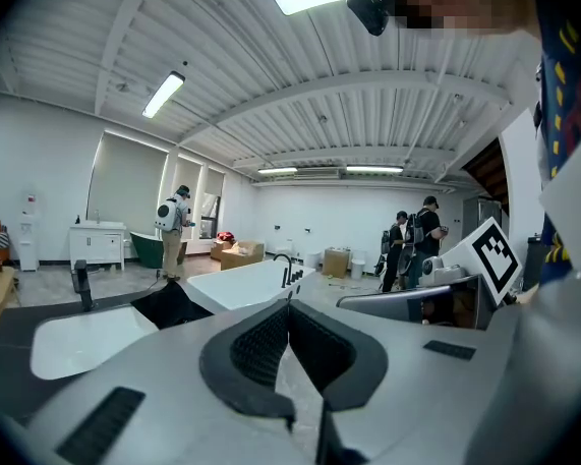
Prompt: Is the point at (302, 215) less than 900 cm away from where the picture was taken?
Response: Yep

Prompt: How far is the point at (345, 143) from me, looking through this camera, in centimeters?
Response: 283.2 cm

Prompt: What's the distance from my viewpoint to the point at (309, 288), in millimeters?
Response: 2117 mm

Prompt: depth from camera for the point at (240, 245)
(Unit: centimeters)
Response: 339.8 cm

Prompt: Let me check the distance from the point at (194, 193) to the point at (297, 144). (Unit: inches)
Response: 119.2 in

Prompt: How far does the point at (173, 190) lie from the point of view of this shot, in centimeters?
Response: 318.0 cm

